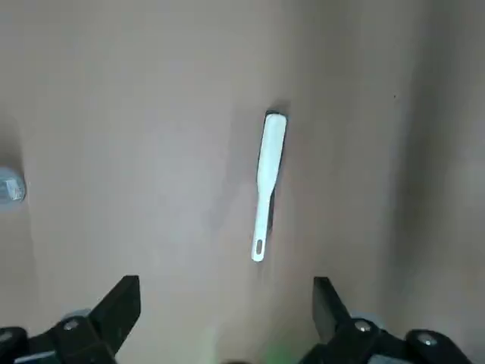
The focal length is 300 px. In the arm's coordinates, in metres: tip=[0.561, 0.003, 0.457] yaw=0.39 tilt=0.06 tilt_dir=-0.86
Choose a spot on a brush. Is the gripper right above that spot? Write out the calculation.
Brush: pixel (266, 182)
Spot straight below the gripper: (239, 169)
Error right in the picture ≈ 0.051 m
Error up in the picture ≈ -0.017 m
Picture right, in the arm's axes = (cos(yaw), sin(yaw)) = (cos(0.39), sin(0.39)) = (0.925, 0.380)
Picture up, in the arm's axes = (-sin(yaw), cos(yaw)) = (-0.380, 0.925)
Move = error right × picture right + error up × picture up = 0.051 × (0.925, 0.380) + (-0.017) × (-0.380, 0.925) = (0.054, 0.004) m
Target = tip + move = (0.561, 0.003) + (0.054, 0.004) = (0.615, 0.007) m
Length of the move = √(0.054² + 0.004²) = 0.054 m
Lined up (within 0.02 m)? 0.054 ≥ 0.02, so no
